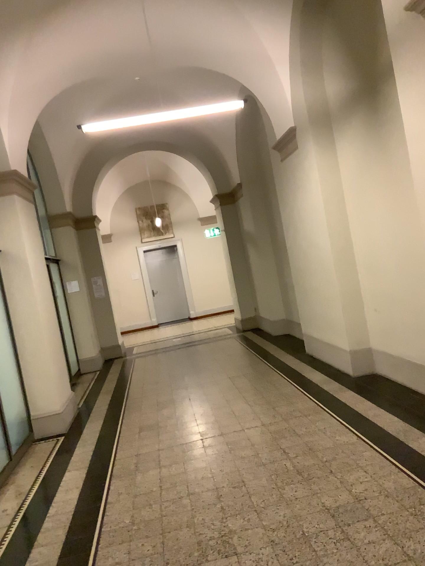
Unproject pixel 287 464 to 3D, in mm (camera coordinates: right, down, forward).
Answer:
(562, 1383, 3479)

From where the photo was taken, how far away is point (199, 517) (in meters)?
2.98

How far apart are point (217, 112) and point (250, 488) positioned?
3.17 m

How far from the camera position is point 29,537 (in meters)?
3.13

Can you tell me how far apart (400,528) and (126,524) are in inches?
65.9

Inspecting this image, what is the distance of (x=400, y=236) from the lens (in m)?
4.34

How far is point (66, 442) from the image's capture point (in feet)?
16.1

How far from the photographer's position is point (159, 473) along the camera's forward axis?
3725 millimetres

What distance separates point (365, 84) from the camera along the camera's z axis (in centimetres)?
433

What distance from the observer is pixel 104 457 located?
425 cm

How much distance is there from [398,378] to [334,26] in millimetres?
3533

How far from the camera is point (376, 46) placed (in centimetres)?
400

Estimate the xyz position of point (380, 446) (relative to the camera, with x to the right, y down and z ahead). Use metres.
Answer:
(1.25, 1.26, 3.49)

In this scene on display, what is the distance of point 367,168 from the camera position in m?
4.60

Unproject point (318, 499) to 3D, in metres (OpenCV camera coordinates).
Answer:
(0.67, 1.39, 2.93)

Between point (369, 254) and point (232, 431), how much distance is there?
88.2 inches
